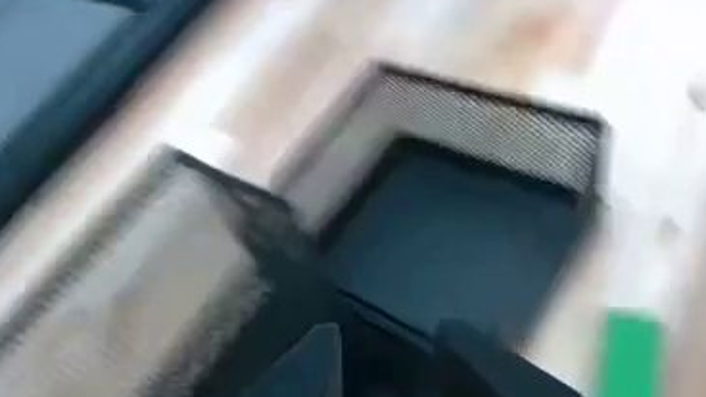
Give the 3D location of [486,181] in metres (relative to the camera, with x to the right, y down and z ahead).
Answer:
(0.060, -0.007, 0.285)

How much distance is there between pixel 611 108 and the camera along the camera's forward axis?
299 mm

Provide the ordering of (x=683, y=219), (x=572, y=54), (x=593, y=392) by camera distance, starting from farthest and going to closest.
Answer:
(x=572, y=54) → (x=683, y=219) → (x=593, y=392)

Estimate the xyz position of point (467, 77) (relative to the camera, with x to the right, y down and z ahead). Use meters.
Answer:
(0.060, -0.063, 0.334)

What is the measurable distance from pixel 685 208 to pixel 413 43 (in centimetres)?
17.2

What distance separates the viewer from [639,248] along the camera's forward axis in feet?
0.823

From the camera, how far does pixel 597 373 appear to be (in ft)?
0.726

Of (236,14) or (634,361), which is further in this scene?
(236,14)

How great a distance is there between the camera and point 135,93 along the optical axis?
38.8cm

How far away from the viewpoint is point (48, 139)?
355 millimetres

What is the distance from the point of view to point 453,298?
25.3 cm

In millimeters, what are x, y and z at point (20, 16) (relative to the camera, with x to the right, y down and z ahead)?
(-1191, -650, 2227)

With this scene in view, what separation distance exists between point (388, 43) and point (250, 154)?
4.12 inches

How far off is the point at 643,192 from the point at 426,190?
0.092 meters

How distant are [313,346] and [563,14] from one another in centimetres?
30.7

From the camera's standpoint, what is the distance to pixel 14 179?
34.2 centimetres

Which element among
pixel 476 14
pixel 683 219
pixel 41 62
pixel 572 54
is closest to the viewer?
pixel 683 219

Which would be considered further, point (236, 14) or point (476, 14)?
point (236, 14)

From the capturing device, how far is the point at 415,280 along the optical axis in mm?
262

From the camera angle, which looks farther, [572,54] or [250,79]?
[250,79]

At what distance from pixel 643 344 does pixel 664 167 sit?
0.088 m

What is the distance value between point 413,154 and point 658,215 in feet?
0.363

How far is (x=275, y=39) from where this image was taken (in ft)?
1.287
